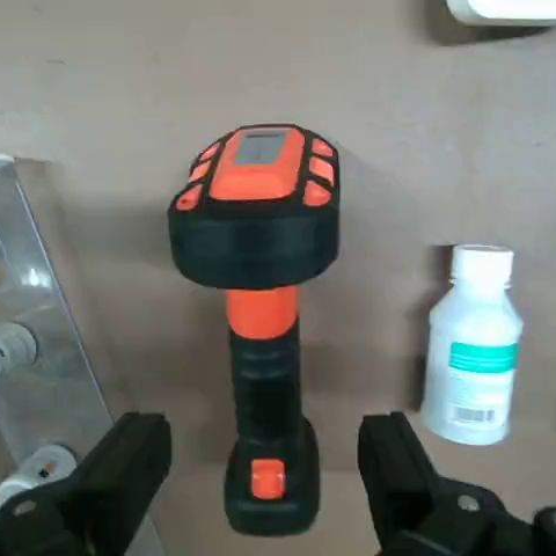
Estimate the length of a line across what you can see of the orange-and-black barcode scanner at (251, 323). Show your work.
Physical size ≈ 19.6 cm
Edges: (247, 532), (255, 125)
Size in pixels = √((255 − 247)² + (532 − 125)²) = 407 px
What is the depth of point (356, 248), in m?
0.253
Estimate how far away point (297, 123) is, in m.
0.240
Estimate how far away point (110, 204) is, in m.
0.255
